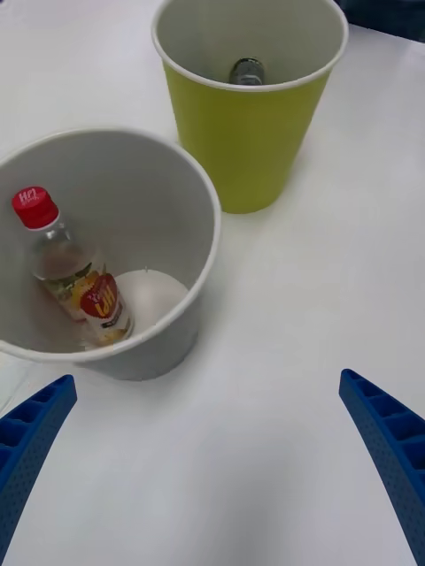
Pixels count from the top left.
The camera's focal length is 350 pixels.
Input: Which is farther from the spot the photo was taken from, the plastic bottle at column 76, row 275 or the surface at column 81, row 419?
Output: surface at column 81, row 419
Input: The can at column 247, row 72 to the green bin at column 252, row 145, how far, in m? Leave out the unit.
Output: 0.119
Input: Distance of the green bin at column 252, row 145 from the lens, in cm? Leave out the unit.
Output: 39.8
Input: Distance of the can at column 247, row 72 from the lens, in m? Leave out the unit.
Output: 0.440
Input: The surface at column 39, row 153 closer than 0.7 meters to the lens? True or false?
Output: true
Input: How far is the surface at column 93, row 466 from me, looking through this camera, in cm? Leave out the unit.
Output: 39.2
